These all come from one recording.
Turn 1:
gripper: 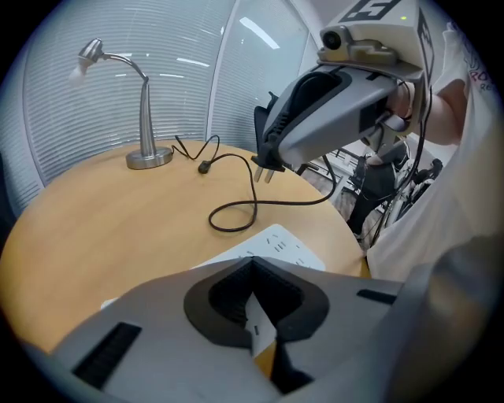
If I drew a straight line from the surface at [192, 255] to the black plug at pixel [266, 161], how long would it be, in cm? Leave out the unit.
12.9
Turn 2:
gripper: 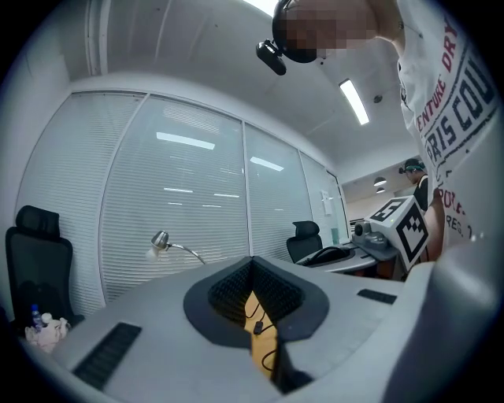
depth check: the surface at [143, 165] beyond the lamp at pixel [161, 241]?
Yes.
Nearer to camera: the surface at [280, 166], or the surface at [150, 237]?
surface at [150, 237]
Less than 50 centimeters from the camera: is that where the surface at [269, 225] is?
No.
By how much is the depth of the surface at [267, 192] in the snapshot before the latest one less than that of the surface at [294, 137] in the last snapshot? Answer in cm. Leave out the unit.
163.4
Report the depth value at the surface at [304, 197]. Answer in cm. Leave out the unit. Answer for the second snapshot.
157.7
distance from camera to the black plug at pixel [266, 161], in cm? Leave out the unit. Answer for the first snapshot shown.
8.1
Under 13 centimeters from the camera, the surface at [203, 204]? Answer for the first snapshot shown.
No.
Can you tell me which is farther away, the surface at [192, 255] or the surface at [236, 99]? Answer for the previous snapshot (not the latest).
surface at [236, 99]
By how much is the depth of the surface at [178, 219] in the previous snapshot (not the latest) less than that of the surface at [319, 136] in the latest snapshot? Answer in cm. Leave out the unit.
259.6
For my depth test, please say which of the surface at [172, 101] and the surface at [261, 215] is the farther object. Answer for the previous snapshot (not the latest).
surface at [172, 101]
